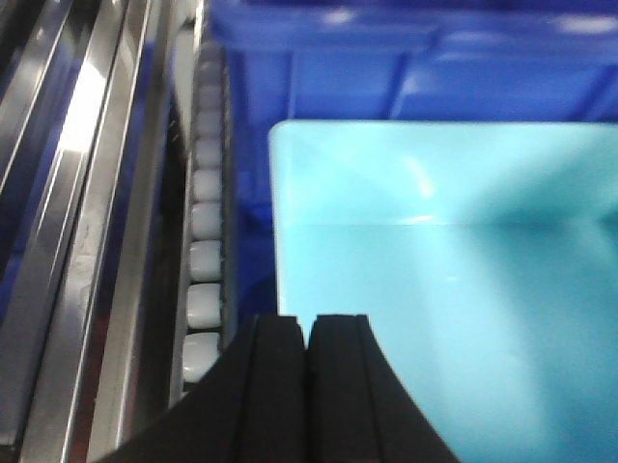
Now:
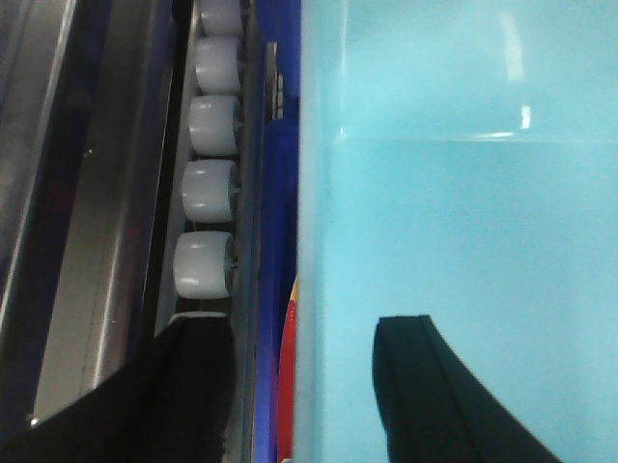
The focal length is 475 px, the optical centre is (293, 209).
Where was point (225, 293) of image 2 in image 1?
[220, 326]
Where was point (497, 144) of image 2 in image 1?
[387, 224]
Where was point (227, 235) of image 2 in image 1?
[221, 287]
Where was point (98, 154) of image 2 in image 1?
[133, 236]
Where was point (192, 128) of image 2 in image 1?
[196, 220]
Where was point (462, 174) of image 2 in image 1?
[368, 240]
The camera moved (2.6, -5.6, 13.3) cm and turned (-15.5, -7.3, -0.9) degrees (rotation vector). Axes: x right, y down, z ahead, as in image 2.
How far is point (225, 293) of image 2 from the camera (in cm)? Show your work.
In image 1: (220, 326)
Lens distortion: small
Corrected for the turn = (220, 326) rotated by (15.5, 7.3, 0.9) degrees = (282, 194)
Parallax in y = 194 - 293 = -99 px
Pixels from centre = 194 - 209 = -15 px
Depth = (focal length * move down - pixels from centre * move ahead) / parallax = (475 * (-5.6) - (-15) * 13.3) / (-99) = (-2660 - (-199.5)) / (-99) = -2460.5 / (-99) = 24.9 cm
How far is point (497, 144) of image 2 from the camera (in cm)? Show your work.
In image 1: (387, 224)
Lens distortion: small
Corrected for the turn = (387, 224) rotated by (15.5, 7.3, 0.9) degrees = (457, 93)
Parallax in y = 93 - 144 = -51 px
Pixels from centre = 93 - 209 = -116 px
Depth = (focal length * move down - pixels from centre * move ahead) / parallax = (475 * (-5.6) - (-116) * 13.3) / (-51) = (-2660 - (-1542.8)) / (-51) = -1117.2 / (-51) = 21.9 cm
